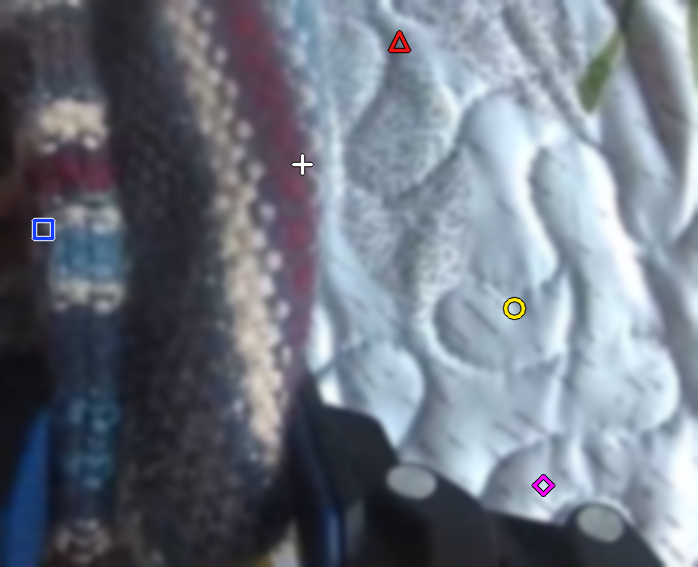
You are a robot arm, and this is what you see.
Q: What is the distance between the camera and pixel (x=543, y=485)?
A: 11.4 centimeters
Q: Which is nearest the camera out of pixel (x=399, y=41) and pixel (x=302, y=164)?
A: pixel (x=302, y=164)
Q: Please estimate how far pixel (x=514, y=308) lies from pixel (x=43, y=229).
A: 8.3 centimeters
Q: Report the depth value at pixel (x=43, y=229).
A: 9.6 centimeters
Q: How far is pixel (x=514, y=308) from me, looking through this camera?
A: 11.5 centimeters
